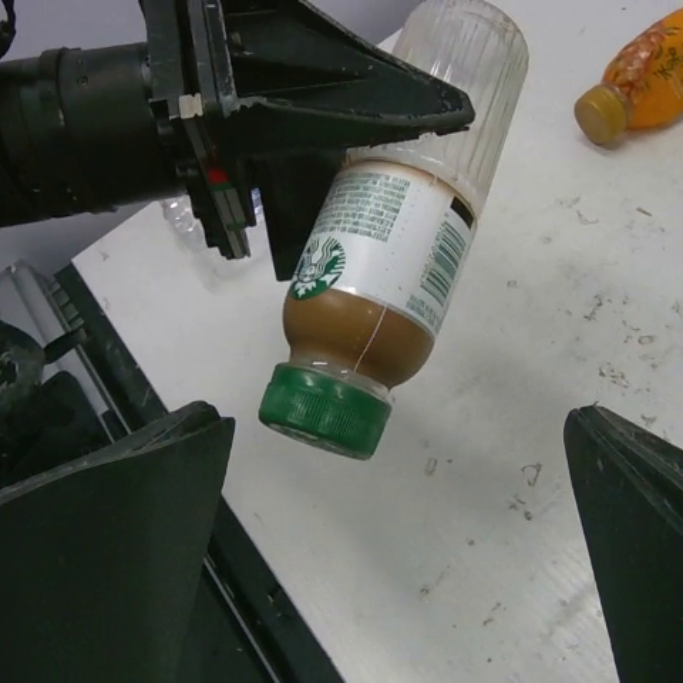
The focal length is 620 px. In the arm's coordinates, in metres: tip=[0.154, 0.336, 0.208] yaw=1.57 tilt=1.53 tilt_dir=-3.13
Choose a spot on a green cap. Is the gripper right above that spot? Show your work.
Green cap: pixel (318, 409)
Spot straight below the gripper: (513, 619)
Gap right in the picture ≈ -0.030 m
Gap up in the picture ≈ 0.019 m
Picture right, in the arm's axes = (cos(yaw), sin(yaw)) = (cos(1.57), sin(1.57)) = (0.001, 1.000)
Picture up, in the arm's axes = (-sin(yaw), cos(yaw)) = (-1.000, 0.001)
Move = gap right × picture right + gap up × picture up = -0.030 × (0.001, 1.000) + 0.019 × (-1.000, 0.001) = (-0.019, -0.030) m
Target = tip + move = (0.154, 0.336) + (-0.019, -0.030) = (0.135, 0.306) m
Length of the move = √((-0.019)² + (-0.030)²) = 0.036 m
Lined up (within 0.02 m)? 0.036 ≥ 0.02, so no
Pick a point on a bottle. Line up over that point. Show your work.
Bottle: pixel (389, 242)
Spot straight below the gripper: (513, 619)
Gap right in the picture ≈ -0.004 m
Gap up in the picture ≈ 0.064 m
Picture right, in the arm's axes = (cos(yaw), sin(yaw)) = (cos(1.57), sin(1.57)) = (0.001, 1.000)
Picture up, in the arm's axes = (-sin(yaw), cos(yaw)) = (-1.000, 0.001)
Move = gap right × picture right + gap up × picture up = -0.004 × (0.001, 1.000) + 0.064 × (-1.000, 0.001) = (-0.064, -0.004) m
Target = tip + move = (0.154, 0.336) + (-0.064, -0.004) = (0.090, 0.332) m
Length of the move = √((-0.064)² + (-0.004)²) = 0.064 m
Lined up before moving (within 0.02 m)? 0.064 ≥ 0.02, so no
